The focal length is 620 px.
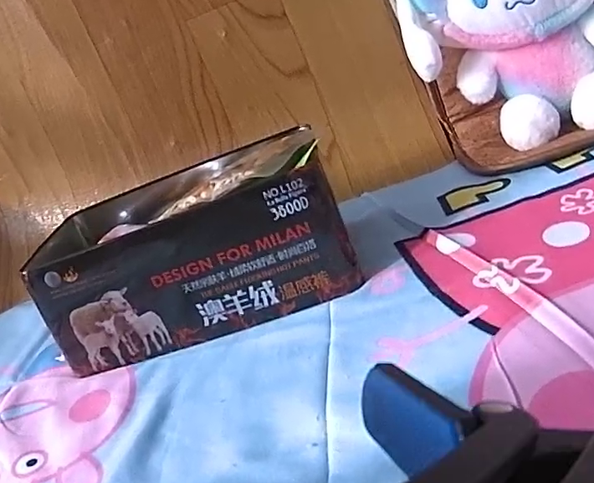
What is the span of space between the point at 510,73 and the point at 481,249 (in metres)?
0.164

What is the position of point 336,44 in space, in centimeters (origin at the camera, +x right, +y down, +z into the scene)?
(3.9, -17.1, 53.2)

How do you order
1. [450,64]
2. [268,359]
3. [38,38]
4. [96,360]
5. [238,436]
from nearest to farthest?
[238,436] → [268,359] → [96,360] → [450,64] → [38,38]

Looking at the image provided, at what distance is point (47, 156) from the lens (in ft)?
1.874

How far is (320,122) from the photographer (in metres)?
0.558

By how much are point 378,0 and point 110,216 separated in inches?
11.59

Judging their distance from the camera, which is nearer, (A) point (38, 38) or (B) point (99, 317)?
(B) point (99, 317)

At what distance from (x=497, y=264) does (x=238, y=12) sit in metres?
0.321

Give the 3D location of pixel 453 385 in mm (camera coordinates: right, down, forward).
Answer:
(71, 62, 264)

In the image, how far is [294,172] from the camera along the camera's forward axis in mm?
342

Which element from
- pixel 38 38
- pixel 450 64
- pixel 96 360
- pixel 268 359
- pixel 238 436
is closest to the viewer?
pixel 238 436

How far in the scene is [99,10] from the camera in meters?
0.511

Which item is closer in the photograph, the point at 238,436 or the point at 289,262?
the point at 238,436

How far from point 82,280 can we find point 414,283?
19.6 centimetres

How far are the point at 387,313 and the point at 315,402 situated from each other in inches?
2.79

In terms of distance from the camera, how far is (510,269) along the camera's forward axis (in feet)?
1.062

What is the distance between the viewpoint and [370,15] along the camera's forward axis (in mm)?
521

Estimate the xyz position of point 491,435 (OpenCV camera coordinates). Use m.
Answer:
(0.030, 0.028, 0.087)

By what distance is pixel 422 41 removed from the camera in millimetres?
434

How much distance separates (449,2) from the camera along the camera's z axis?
41.1cm

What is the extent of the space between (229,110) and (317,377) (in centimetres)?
32.0

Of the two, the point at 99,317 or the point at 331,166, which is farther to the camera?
the point at 331,166

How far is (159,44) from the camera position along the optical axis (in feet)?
1.732
